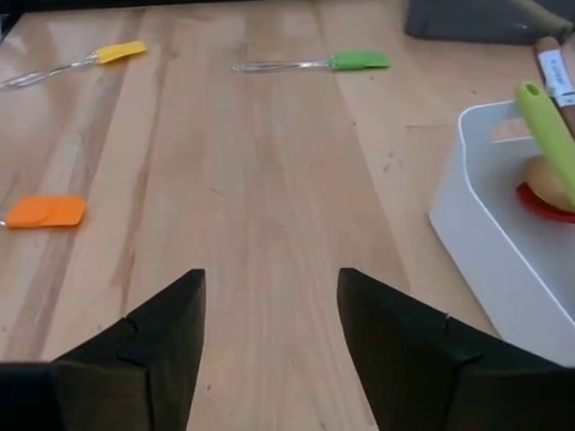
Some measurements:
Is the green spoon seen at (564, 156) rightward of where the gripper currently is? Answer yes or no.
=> yes
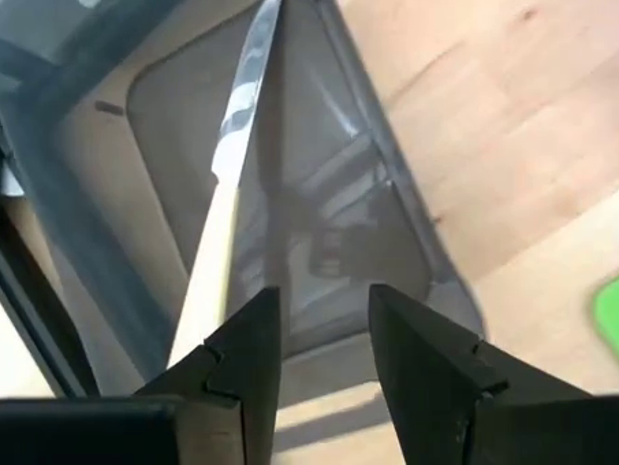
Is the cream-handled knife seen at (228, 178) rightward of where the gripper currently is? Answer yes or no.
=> no
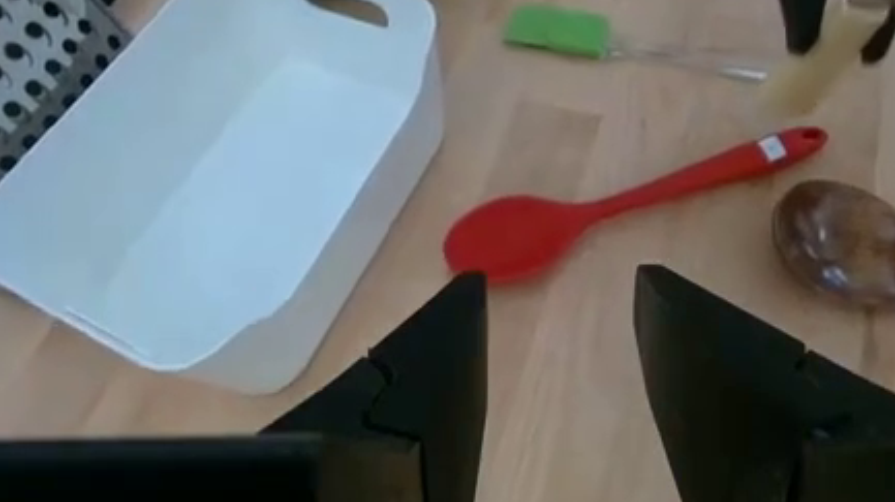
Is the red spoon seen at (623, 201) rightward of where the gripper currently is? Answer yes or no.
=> yes
